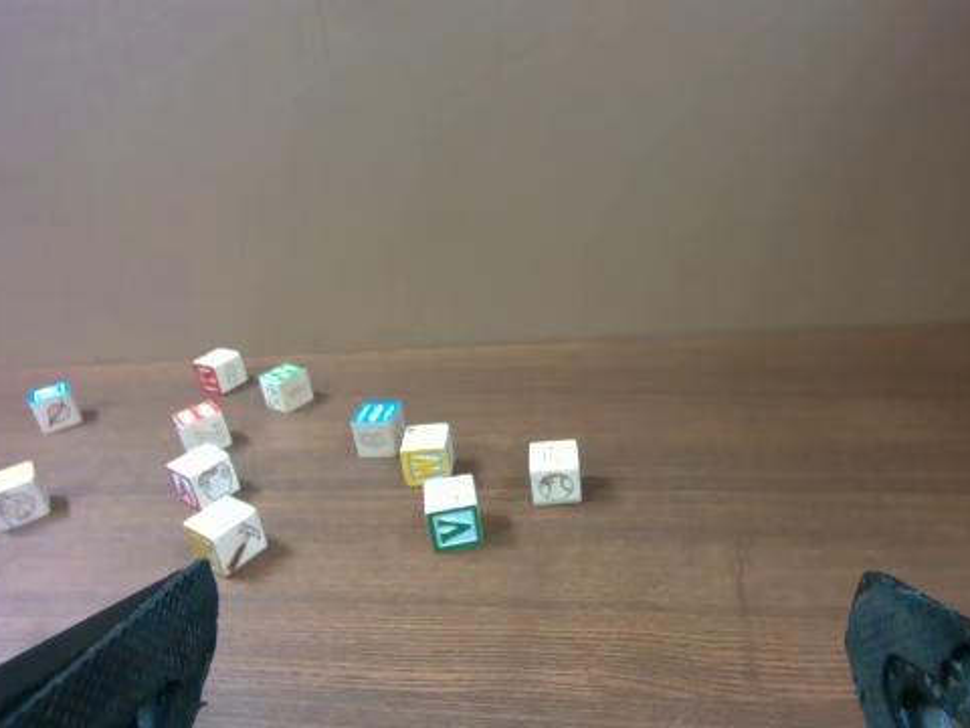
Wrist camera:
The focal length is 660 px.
### Looking at this image, is the small wooden cube @ <223, 528> placed to the right or the left of the green-faced cube @ <451, 512>?
left

### Is the small wooden cube @ <223, 528> too wide for the robot's fingers, which open to 1.2 inches? (Y/N)
Y

### Is the green-faced cube @ <451, 512> thinner than 2.3 inches in width? (Y/N)
Y

